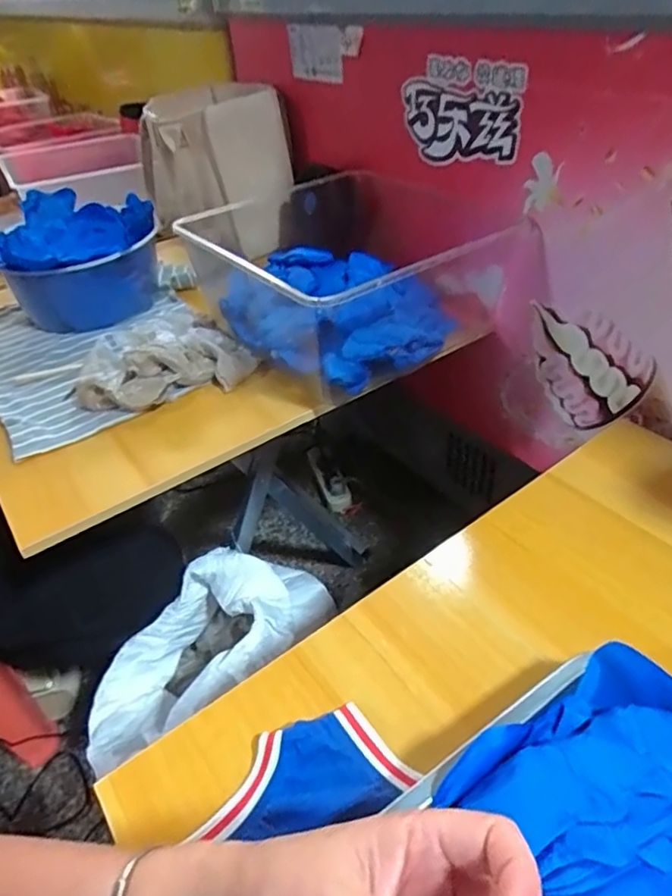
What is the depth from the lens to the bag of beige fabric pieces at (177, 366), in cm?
65.4
